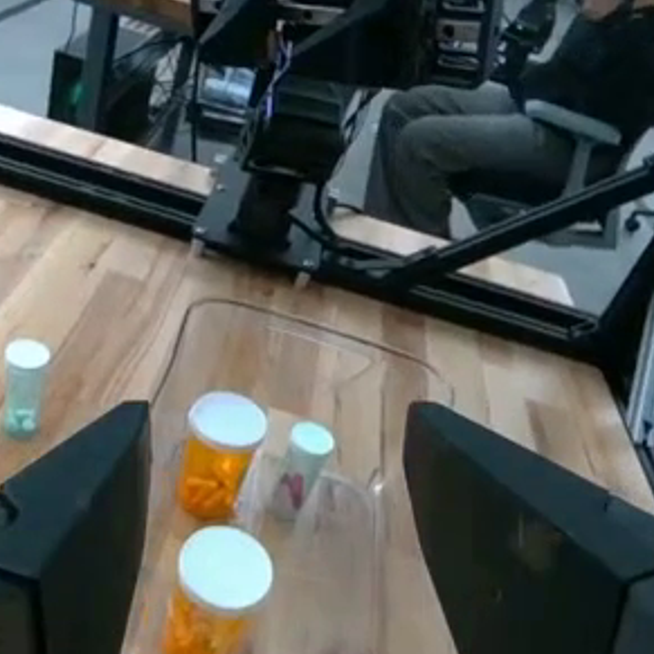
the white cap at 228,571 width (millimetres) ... 44
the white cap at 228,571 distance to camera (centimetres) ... 33.8
